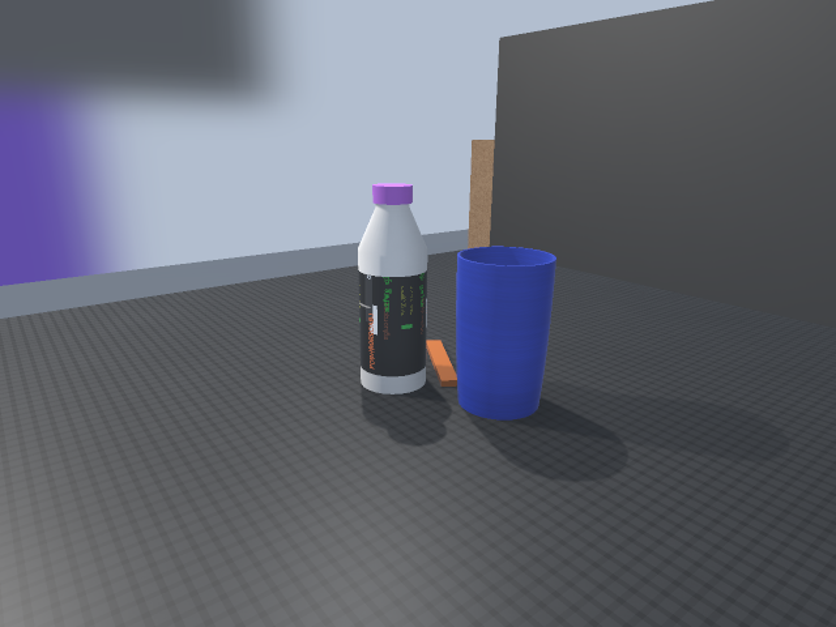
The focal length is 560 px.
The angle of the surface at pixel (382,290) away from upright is 0 degrees.
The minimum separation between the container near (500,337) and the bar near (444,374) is 7 millimeters.
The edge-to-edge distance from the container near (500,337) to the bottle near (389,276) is 28 millimeters.
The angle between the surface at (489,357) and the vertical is 2 degrees.
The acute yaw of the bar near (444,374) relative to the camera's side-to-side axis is 83 degrees.
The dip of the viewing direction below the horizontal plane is 17 degrees.
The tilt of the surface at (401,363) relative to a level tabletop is 90 degrees.
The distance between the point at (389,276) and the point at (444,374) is 104 millimeters.
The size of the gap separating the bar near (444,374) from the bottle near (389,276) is 11 millimeters.
